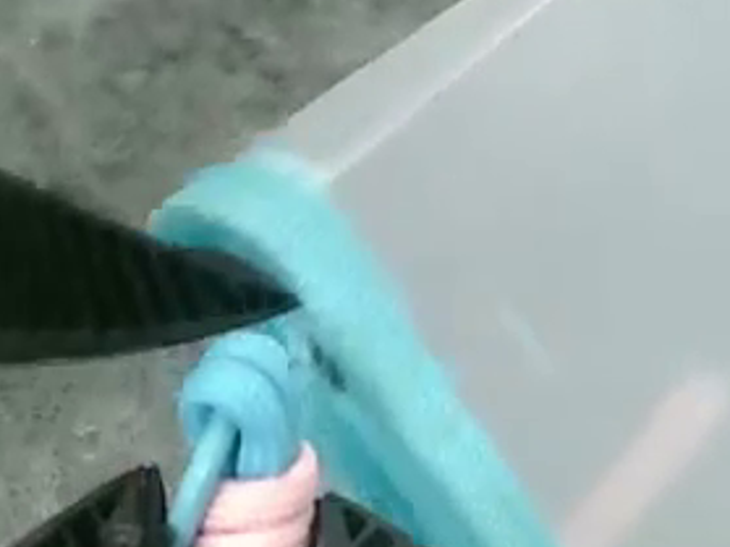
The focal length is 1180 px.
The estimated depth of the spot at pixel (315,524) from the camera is 12 centimeters.
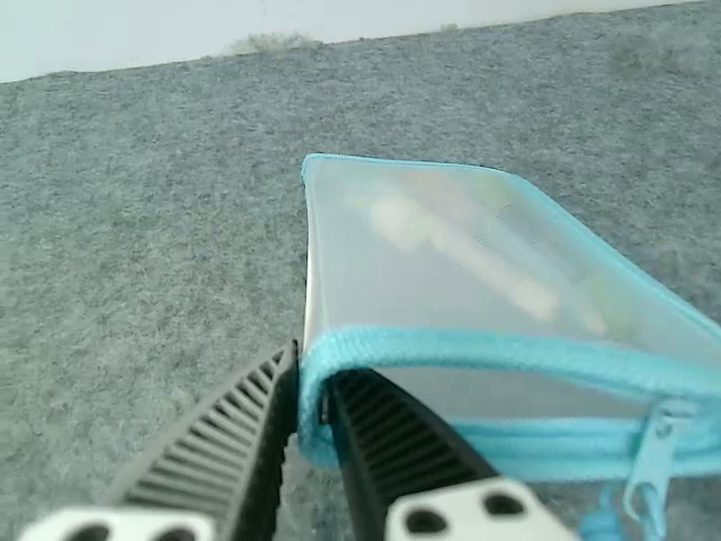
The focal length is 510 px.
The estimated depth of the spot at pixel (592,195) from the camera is 29 centimeters.
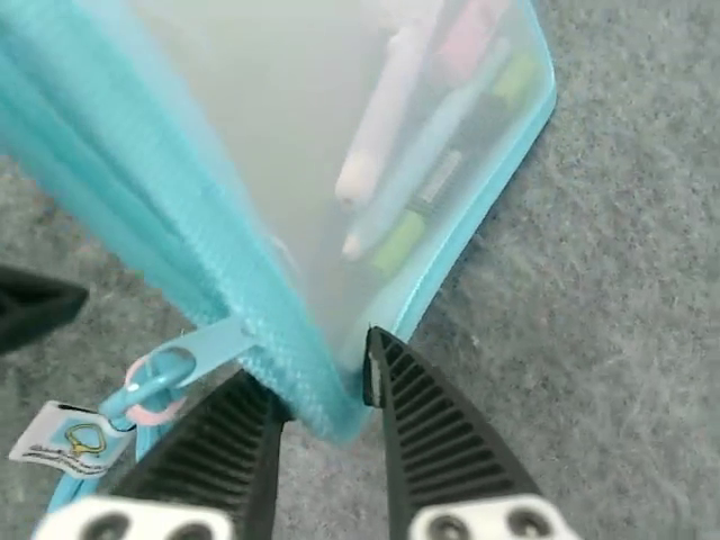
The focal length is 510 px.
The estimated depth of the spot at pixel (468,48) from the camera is 19 centimeters.
